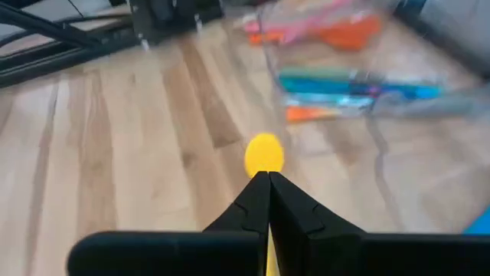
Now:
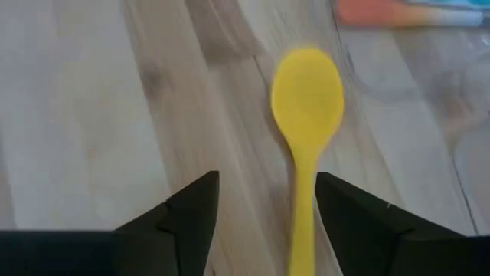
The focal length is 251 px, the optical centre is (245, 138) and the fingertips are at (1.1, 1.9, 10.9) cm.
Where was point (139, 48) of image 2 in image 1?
[181, 142]
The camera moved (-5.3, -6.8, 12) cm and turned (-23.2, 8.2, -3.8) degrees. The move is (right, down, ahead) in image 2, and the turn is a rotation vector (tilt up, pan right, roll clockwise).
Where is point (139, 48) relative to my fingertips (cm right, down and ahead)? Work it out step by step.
In image 1: (181, 142)
Lens distortion: small
Corrected for the turn = (181, 142) rotated by (23.2, -8.2, 3.8) degrees = (137, 26)
Disparity in y = 26 − 48 = -22 px
Pixels from centre = 26 − 138 = -112 px
Depth = (focal length × move down − pixels from centre × move ahead) / disparity = (251 × (-6.8) − (-112) × 12) / (-22) = (-1706.8 − (-1344)) / (-22) = -362.8 / (-22) = 16.5 cm
Right of the camera = (x − centre x) × depth / focal length = (139 − 245) × 16.5 / 251 = -7.0 cm
Down from the camera = (y − centre y) × depth / focal length = (48 − 138) × 16.5 / 251 = -5.9 cm
Offset = (right, down, depth) − fingertips = (-7.0, -5.9, 16.5) − (1.1, 1.9, 10.9) = (-8.1, -7.8, 5.6) cm
Between the fingers? no
